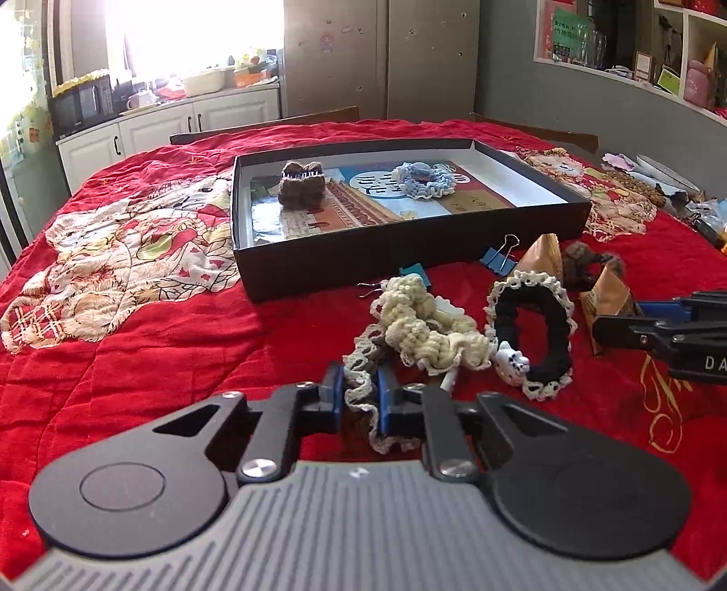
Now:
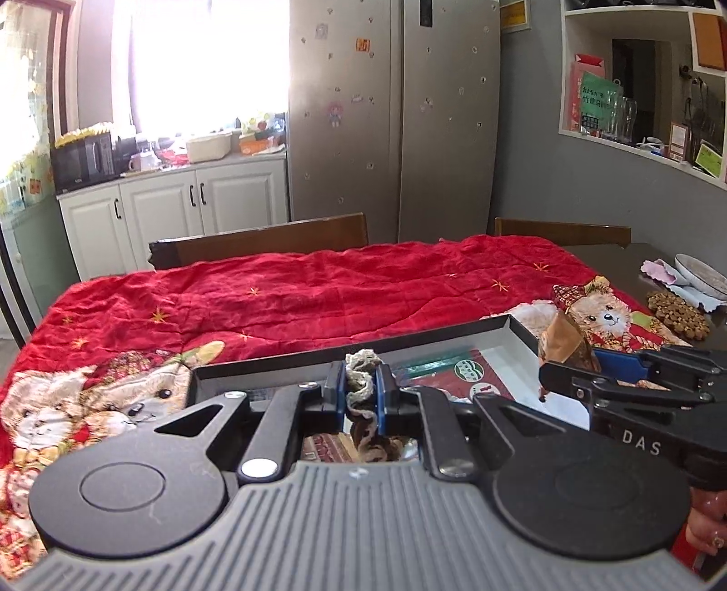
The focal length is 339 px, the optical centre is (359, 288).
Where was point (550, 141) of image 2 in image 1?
[527, 67]
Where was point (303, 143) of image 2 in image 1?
[297, 70]
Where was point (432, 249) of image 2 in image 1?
[415, 124]
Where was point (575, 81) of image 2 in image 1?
[549, 15]
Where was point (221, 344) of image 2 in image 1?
hidden
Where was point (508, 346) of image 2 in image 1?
[475, 160]
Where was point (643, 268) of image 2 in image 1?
[605, 158]
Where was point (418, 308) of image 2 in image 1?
hidden
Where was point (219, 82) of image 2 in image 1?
[211, 25]
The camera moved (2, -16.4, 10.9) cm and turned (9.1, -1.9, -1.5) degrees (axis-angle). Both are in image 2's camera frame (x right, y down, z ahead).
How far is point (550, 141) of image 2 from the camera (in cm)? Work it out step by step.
Same point in image 1: (527, 67)
Lens distortion: too large to triangulate
Depth ≈ 110.2 cm
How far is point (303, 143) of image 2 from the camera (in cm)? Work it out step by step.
Same point in image 1: (297, 70)
Lens distortion: too large to triangulate
Depth ≈ 119.8 cm
